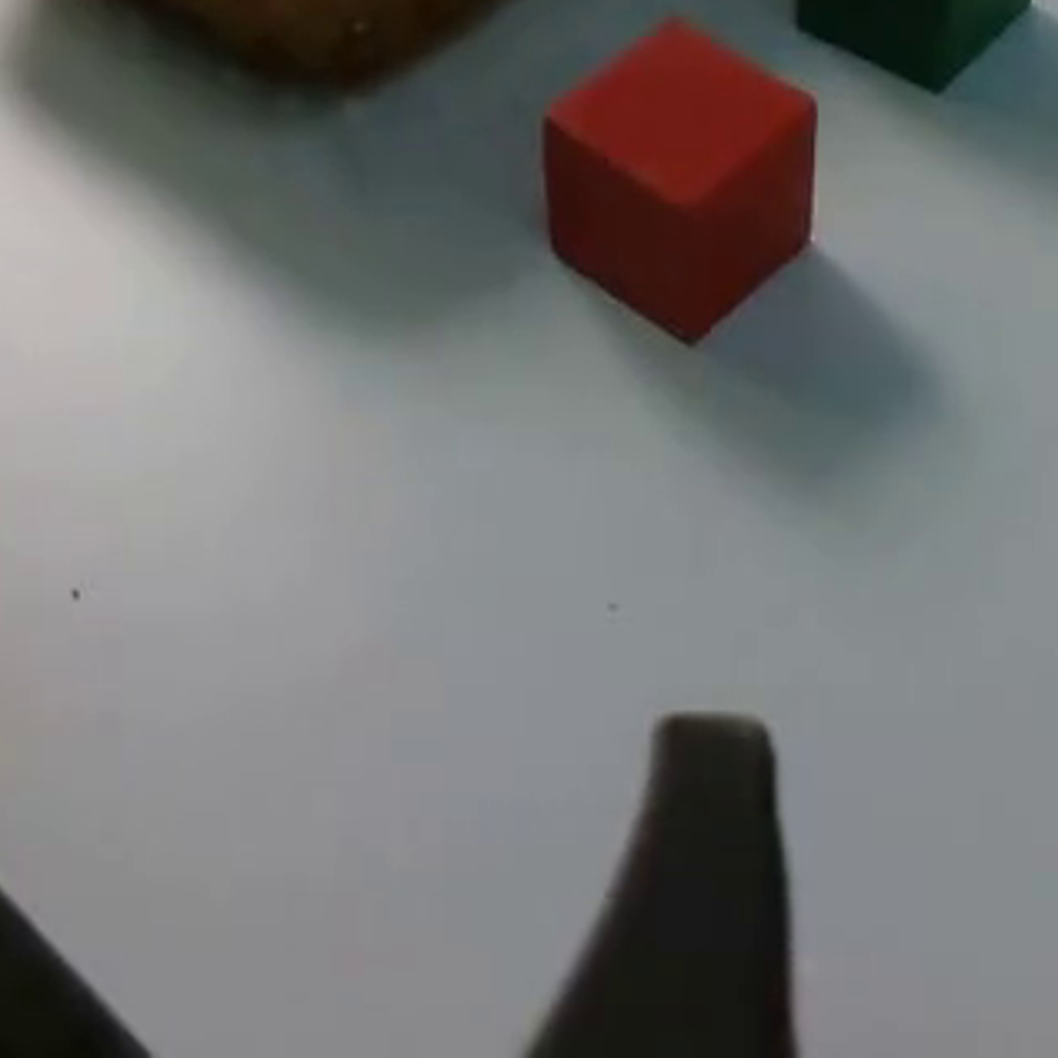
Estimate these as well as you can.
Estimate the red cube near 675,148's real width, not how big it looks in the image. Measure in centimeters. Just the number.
7.5
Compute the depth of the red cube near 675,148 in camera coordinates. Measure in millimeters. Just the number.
492
